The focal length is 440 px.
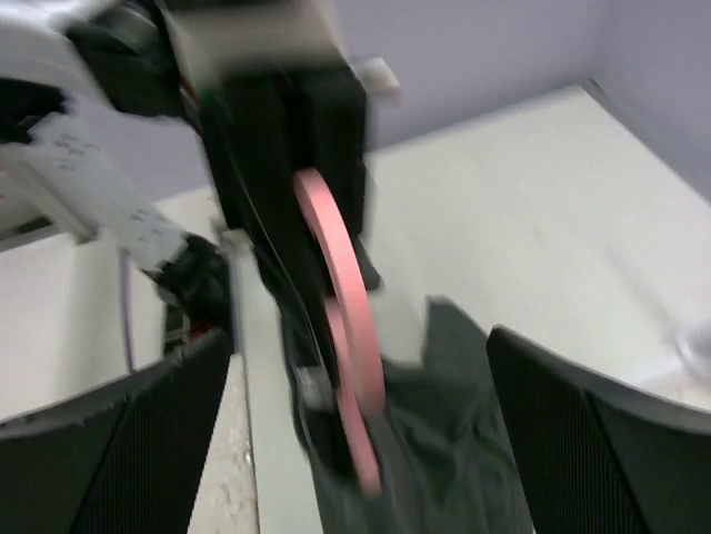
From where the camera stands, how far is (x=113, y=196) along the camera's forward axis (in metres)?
0.488

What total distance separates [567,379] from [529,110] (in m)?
0.824

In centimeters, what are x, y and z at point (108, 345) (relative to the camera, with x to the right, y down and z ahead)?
(-40.0, 11.1, 67.7)

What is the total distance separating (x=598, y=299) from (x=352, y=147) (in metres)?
0.507

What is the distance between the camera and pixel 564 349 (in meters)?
0.532

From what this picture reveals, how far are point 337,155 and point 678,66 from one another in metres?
0.723

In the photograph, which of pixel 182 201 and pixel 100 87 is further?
pixel 182 201

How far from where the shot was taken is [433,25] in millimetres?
727

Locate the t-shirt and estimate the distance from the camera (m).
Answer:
(456, 445), 0.465 m

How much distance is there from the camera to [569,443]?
9.1 centimetres

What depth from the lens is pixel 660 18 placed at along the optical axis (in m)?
0.648

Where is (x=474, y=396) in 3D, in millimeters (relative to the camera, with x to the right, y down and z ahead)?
(125, 139, 494)

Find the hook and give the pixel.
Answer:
[344,300]

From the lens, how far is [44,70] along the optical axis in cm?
31.2

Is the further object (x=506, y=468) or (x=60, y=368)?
(x=60, y=368)

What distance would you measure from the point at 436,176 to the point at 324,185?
2.064 feet

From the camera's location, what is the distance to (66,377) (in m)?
0.656

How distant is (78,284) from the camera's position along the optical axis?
2.537 ft

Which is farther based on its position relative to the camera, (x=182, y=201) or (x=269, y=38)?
(x=182, y=201)
